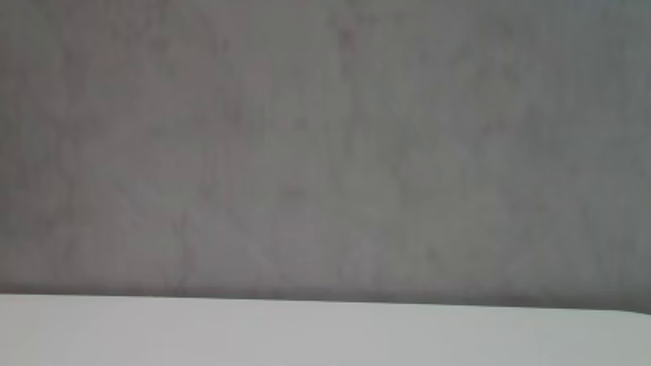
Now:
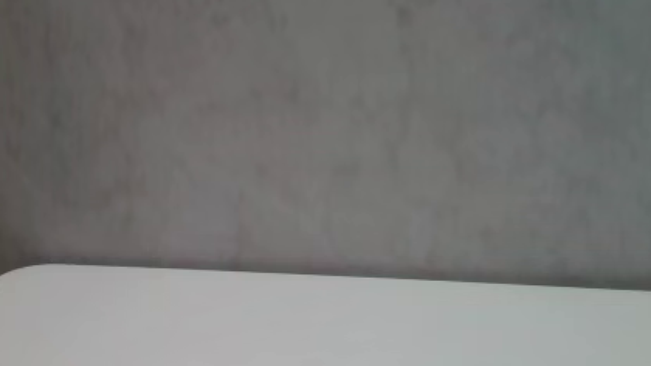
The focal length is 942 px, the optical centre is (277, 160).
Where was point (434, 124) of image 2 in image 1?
[378, 147]
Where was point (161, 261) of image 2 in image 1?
[106, 288]
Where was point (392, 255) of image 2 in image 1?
[339, 278]
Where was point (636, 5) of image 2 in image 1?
[573, 27]
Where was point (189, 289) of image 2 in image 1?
[133, 317]
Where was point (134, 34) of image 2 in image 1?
[73, 59]
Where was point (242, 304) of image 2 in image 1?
[185, 332]
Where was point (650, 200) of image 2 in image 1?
[592, 221]
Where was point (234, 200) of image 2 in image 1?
[179, 226]
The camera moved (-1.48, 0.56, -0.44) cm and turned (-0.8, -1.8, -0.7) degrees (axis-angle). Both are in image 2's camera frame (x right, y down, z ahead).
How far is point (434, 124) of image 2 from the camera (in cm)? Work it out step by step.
Match in image 1: (378, 147)
Lens distortion: small
Without the rotation = (378, 147) rotated by (0.8, 1.8, 0.7) degrees = (408, 135)
Shift in x = 408 - 434 = -26 px
Pixels from centre = 408 - 277 = 131 px
Depth = (focal length * move right - pixels from centre * move ahead) / shift = (942 * (-1.48) - 131 * (-0.44)) / (-26) = (-1394.16 - (-57.64)) / (-26) = -1336.52 / (-26) = 51.4 cm
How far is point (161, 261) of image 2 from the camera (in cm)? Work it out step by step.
Match in image 1: (106, 288)
Lens distortion: small
Without the rotation = (106, 288) rotated by (0.8, 1.8, 0.7) degrees = (135, 272)
Shift in x = 135 - 161 = -26 px
Pixels from centre = 135 - 277 = -142 px
Depth = (focal length * move right - pixels from centre * move ahead) / shift = (942 * (-1.48) - (-142) * (-0.44)) / (-26) = (-1394.16 - 62.48) / (-26) = -1456.64 / (-26) = 56.0 cm
